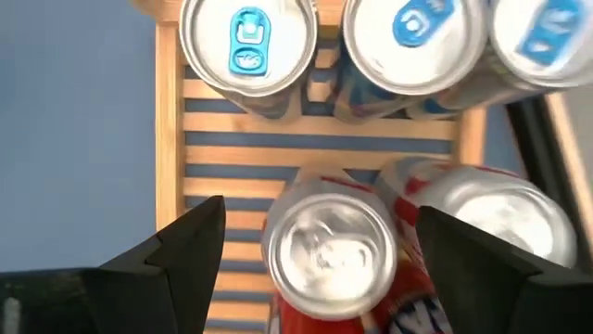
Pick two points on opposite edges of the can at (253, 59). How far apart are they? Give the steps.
Physical span ≈ 3.6 cm
Opposite edges: (188, 59), (313, 59)
Apparent span = 313 - 188 = 125 px
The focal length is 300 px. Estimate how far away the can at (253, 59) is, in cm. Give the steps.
Depth = focal length × physical span / apparent span = 300 × 3.6 / 125 = 8.6 cm
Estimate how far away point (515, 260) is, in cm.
7.1
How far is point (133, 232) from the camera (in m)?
0.241
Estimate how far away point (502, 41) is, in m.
0.099
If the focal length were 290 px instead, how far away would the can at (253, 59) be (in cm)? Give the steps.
Depth = focal length × physical span / apparent span = 290 × 3.6 / 125 = 8.4 cm
